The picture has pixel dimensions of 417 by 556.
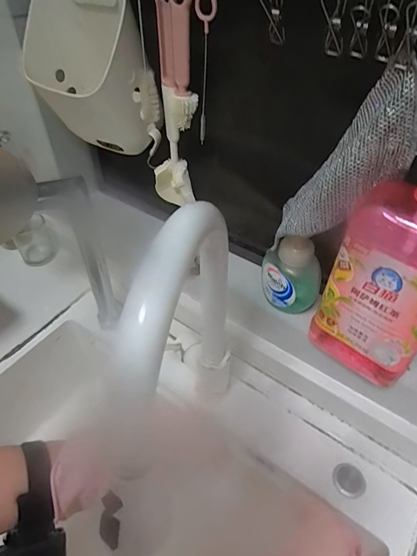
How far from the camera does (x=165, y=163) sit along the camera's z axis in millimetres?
506

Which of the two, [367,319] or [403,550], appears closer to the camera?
[367,319]

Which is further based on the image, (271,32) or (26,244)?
(26,244)

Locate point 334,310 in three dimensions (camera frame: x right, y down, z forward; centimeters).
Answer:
(14.1, 3.6, 40.9)

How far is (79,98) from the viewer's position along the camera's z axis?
1.411 feet

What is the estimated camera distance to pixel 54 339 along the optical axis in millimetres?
638

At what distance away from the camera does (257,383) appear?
1.924ft

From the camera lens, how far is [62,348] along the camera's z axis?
0.63 meters

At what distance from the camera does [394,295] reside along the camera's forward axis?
34.1cm

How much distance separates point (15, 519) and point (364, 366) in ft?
1.33

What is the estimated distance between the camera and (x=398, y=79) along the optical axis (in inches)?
11.70

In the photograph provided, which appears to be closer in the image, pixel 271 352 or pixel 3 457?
pixel 3 457

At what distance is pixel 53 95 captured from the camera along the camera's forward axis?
458 mm

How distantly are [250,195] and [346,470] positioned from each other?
0.41m

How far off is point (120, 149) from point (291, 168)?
260 mm

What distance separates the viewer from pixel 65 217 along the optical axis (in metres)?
0.78

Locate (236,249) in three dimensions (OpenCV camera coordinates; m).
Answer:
(0.044, -0.044, 0.569)

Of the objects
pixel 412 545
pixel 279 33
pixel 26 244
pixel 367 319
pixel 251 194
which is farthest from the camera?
pixel 26 244

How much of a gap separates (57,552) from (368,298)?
394 mm

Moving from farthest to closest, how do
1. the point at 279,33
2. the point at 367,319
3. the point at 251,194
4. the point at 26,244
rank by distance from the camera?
the point at 26,244
the point at 251,194
the point at 367,319
the point at 279,33

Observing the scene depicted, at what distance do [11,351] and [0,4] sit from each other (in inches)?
19.12

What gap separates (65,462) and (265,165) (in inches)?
18.22

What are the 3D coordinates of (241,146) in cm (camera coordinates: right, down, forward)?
(4.8, -18.6, 51.8)
